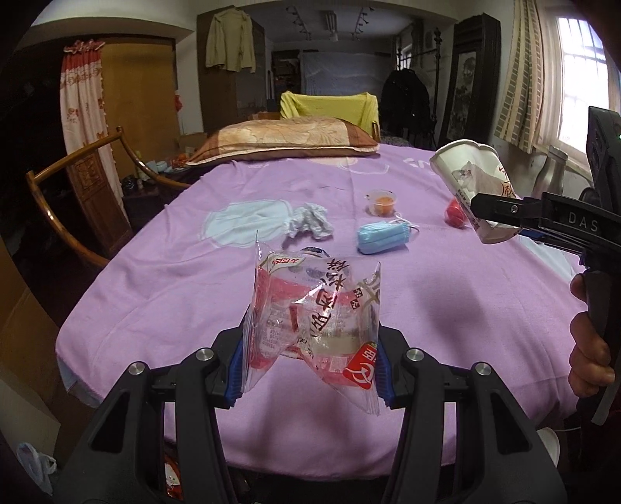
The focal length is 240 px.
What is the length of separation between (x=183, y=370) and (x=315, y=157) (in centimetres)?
69.4

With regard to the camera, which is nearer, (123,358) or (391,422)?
(391,422)

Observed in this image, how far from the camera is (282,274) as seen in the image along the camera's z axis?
0.330ft

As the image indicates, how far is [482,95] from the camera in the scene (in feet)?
3.658

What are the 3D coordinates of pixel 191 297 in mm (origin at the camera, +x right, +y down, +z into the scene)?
(-138, 56, 245)

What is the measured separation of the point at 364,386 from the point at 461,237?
0.361 m

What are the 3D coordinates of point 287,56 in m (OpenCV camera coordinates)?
(-0.503, -4.095, 3.839)

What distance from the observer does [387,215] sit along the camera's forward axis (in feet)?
1.314

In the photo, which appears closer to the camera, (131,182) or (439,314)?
(439,314)

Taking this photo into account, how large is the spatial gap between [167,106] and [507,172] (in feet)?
9.937

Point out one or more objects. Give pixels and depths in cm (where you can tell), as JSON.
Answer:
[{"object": "clear plastic snack wrapper", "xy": [311, 318]}, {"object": "brown pillow", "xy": [287, 142], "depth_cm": 65.2}, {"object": "wooden chair", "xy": [78, 186]}, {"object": "folded blue face mask", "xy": [382, 237], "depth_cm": 30.7}, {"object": "yellow-draped chair", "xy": [330, 107], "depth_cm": 120.0}, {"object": "crumpled tissue", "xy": [311, 221], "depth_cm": 33.6}]

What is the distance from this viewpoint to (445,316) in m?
0.224

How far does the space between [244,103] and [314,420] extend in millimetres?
2709

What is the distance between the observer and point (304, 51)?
3.663 m

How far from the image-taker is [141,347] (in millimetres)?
178

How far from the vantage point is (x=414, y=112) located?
1991 mm

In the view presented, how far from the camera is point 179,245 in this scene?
32.3 cm

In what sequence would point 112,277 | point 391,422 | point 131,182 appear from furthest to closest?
point 131,182 → point 112,277 → point 391,422
